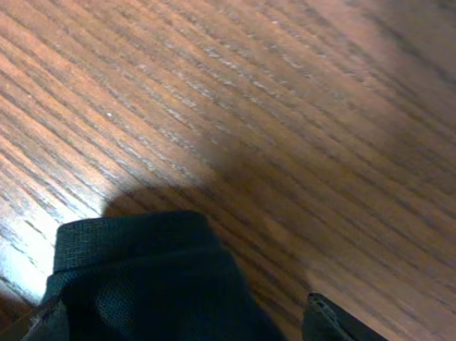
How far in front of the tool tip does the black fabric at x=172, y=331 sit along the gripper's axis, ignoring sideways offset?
roughly 0.5 cm
